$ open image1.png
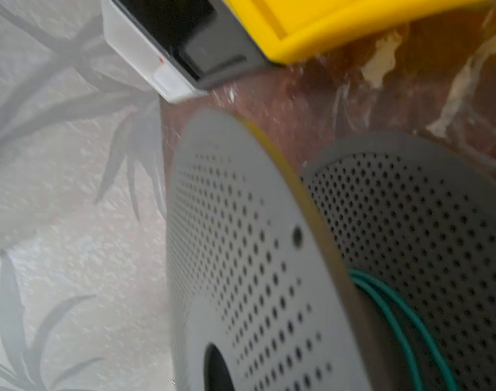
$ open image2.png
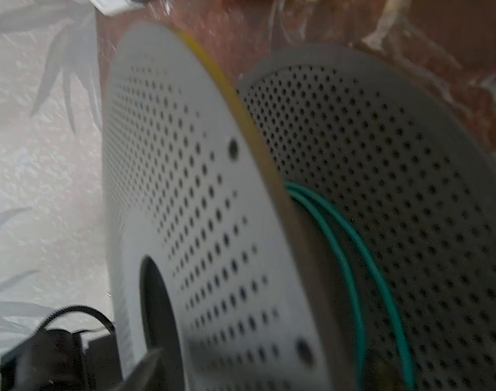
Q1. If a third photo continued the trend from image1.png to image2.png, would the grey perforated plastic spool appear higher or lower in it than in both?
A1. higher

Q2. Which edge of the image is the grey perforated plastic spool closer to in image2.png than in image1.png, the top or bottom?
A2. top

